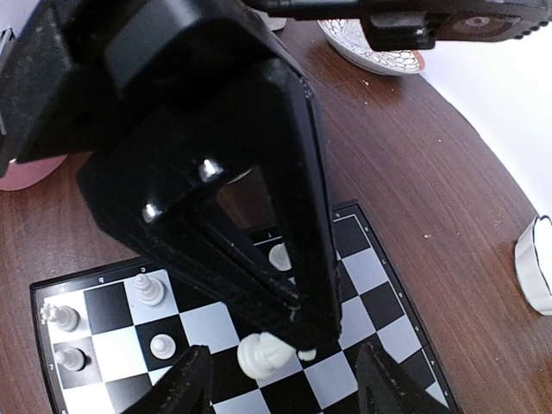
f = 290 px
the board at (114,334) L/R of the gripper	Left.
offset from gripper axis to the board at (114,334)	10.8 centimeters left, then 5.1 centimeters down.
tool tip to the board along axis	4.6 centimeters.
